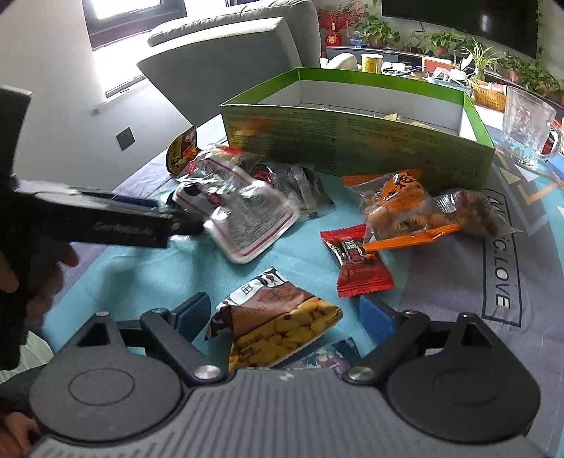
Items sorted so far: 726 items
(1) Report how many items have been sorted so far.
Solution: 726 items
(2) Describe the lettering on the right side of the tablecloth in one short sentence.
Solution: It has pale capital letters, including the word "LOVE", inside a thin outlined border.
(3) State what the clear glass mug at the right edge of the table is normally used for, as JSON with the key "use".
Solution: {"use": "holding drinks"}
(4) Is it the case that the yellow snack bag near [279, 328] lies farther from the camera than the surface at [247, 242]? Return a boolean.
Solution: False
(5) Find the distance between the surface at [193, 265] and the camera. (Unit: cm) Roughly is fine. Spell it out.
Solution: Nineteen centimetres
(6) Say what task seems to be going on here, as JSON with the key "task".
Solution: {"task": "picking up packaged snacks from the table, perhaps to put them in the open box"}
